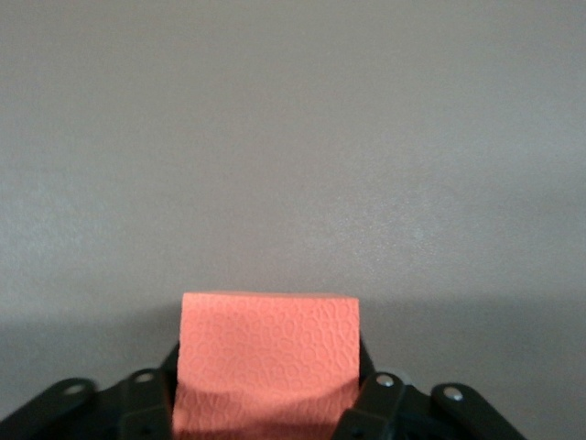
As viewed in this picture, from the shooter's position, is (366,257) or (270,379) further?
(366,257)

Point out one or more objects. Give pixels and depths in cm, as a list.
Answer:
- small bright orange foam cube [266,357]: 11.5 cm

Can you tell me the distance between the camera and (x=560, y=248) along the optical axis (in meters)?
0.193

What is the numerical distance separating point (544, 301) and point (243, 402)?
0.548ft

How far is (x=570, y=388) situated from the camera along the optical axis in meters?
0.180

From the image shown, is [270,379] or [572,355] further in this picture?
[572,355]

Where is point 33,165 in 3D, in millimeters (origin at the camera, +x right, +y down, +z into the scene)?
(-128, -28, 171)

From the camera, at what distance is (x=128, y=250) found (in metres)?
0.169

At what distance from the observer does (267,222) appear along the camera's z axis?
17.8cm

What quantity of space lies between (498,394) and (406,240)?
0.089 meters

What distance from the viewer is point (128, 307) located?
0.165 meters

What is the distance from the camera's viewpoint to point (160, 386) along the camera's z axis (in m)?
0.108

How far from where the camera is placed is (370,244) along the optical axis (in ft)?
0.596

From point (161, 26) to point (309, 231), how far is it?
0.450 ft

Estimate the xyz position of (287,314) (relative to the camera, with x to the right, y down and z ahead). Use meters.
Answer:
(-0.003, 0.030, 0.118)

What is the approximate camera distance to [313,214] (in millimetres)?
181

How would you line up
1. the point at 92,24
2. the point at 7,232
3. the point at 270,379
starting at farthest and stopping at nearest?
the point at 92,24, the point at 7,232, the point at 270,379

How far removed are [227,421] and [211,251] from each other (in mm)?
81
